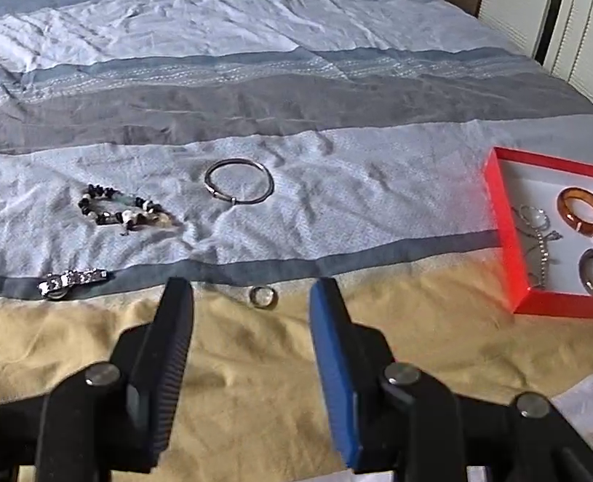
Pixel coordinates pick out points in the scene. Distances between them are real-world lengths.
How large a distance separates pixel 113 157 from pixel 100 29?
1.439 ft

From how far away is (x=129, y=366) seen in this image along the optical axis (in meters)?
0.084

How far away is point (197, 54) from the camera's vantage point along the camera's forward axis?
660mm

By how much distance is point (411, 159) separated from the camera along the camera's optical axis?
503 mm

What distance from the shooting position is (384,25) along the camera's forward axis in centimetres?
83.9

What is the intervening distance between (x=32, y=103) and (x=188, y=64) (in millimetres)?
247

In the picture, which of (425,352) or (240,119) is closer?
(425,352)

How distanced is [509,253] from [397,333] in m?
0.146

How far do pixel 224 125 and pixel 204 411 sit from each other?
1.132 feet

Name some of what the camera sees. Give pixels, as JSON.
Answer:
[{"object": "silver bangle", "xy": [238, 180]}, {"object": "small ring", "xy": [262, 296]}, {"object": "beaded bracelet", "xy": [126, 210]}]

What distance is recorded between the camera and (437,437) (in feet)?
0.225

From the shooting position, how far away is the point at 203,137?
49.3 cm

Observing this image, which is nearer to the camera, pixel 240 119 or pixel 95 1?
pixel 240 119

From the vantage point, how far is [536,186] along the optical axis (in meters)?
0.495

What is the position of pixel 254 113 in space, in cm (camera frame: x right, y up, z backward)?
(-5.2, 16.0, -54.3)

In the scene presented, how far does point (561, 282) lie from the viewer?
0.401 metres

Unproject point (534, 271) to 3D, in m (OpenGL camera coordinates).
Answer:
(0.241, -0.038, -0.409)

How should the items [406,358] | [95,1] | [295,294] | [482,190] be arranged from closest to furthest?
[406,358], [295,294], [482,190], [95,1]
